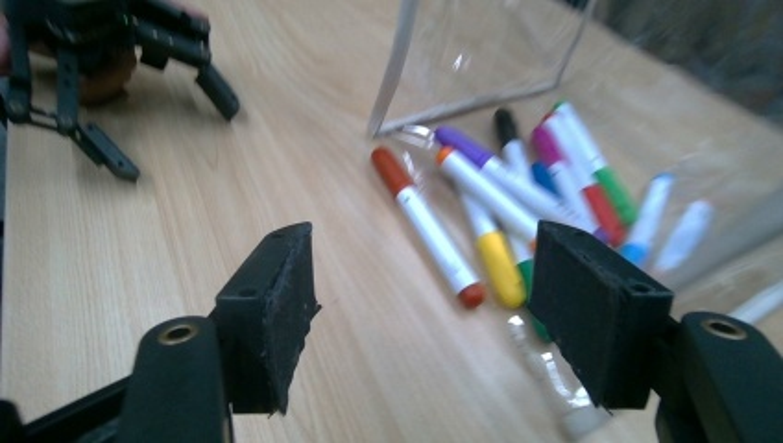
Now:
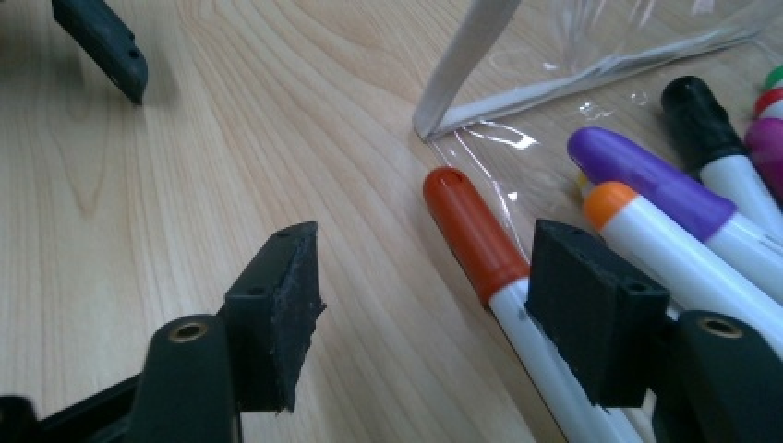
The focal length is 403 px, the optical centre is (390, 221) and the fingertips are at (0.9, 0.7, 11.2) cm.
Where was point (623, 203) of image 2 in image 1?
[449, 152]
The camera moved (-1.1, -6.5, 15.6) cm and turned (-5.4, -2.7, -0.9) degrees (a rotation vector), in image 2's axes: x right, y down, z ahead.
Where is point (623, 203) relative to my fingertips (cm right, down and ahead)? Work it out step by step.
Match in image 1: (449, 152)
Lens distortion: small
Without the rotation = (449, 152) rotated by (5.4, 2.7, 0.9) degrees = (471, 113)
Parallax in x = 471 - 623 = -152 px
Pixels from centre = 471 - 390 = 81 px
Depth = (focal length * move right - pixels from centre * move ahead) / parallax = (403 * (-1.1) - 81 * 15.6) / (-152) = (-443.3 - 1263.6) / (-152) = -1706.9 / (-152) = 11.2 cm
Right of the camera = (x - centre x) * depth / focal length = (623 - 390) * 11.2 / 403 = 6.5 cm
Down from the camera = (y - centre y) * depth / focal length = (203 - 221) * 11.2 / 403 = -0.5 cm
Offset = (right, down, depth) - fingertips = (6.5, -0.5, 11.2) - (0.9, 0.7, 11.2) = (5.6, -1.2, 0.0) cm
Between the fingers? no
